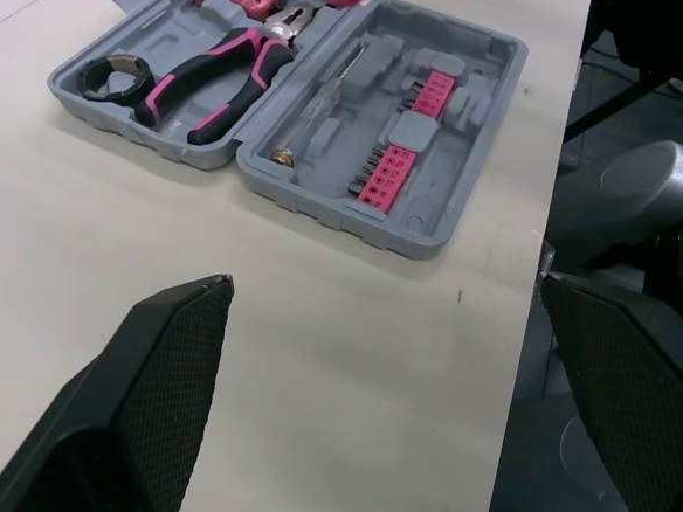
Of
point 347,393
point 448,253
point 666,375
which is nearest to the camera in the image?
point 666,375

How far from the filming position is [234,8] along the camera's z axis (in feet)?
1.052

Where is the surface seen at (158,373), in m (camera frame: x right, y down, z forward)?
(-0.026, 0.017, 0.067)

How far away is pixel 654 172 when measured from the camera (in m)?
0.361

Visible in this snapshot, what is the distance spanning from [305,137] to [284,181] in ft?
0.132

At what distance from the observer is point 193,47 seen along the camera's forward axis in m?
0.298

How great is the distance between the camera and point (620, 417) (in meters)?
0.073

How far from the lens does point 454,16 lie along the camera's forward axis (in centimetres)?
35.0

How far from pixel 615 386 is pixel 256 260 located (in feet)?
0.570

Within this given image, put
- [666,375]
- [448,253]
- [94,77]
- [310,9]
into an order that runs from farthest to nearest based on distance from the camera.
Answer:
[310,9]
[94,77]
[448,253]
[666,375]

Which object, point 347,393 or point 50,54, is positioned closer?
point 347,393

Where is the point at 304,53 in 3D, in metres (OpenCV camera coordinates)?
(-0.024, -0.130, 0.295)

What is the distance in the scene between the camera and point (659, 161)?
364 mm

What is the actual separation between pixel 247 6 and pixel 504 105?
0.626 ft

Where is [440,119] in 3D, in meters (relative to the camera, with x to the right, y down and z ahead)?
(0.059, -0.082, 0.277)

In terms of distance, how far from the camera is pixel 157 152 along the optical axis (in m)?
0.259

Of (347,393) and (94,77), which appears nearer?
(347,393)

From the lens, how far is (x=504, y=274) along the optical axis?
0.746 feet

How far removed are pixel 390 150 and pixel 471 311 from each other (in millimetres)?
96

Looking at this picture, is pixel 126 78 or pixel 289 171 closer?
pixel 289 171

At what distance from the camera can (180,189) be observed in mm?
247

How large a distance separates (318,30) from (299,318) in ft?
0.681

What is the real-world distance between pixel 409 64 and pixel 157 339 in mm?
281
